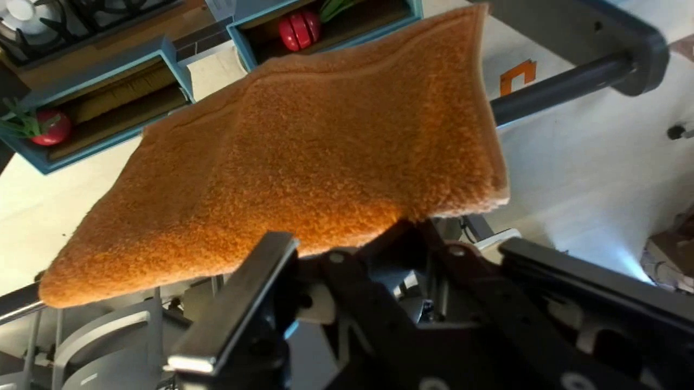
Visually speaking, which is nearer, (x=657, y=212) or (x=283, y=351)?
(x=283, y=351)

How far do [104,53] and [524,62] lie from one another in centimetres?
145.8

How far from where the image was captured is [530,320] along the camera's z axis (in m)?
0.088

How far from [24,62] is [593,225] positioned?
115.27 inches

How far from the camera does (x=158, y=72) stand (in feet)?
1.914

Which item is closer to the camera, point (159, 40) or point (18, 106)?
point (18, 106)

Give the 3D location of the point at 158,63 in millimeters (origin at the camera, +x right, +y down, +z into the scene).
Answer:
(-268, -189, 569)

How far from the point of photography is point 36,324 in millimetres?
1648

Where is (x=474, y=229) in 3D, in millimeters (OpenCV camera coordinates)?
(538, 143, 1665)

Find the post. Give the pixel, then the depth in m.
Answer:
(585,32), 0.322 m

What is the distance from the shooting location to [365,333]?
8.7cm

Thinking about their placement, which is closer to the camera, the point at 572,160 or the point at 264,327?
the point at 264,327

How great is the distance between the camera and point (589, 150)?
205.9cm

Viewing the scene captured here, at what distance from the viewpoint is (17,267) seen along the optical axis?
5.133ft

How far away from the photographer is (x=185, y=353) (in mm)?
81

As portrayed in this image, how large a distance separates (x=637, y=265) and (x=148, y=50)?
374.8cm

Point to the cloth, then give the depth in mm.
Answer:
(325, 146), 178 mm

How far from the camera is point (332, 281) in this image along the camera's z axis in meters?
0.109

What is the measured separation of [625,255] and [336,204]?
3.557m
